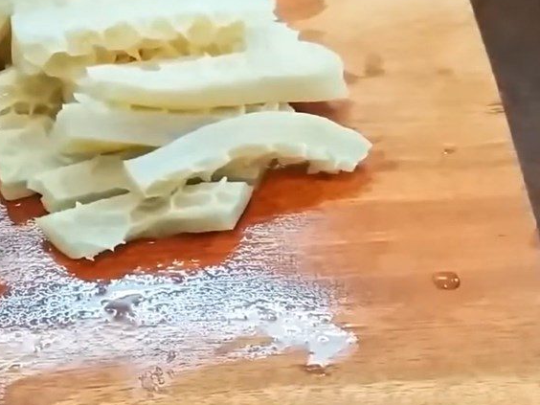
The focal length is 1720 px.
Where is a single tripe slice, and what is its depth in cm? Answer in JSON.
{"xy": [227, 77], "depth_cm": 52.6}
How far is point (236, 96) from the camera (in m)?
0.529
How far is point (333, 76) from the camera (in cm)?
53.7
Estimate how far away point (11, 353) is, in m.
0.495
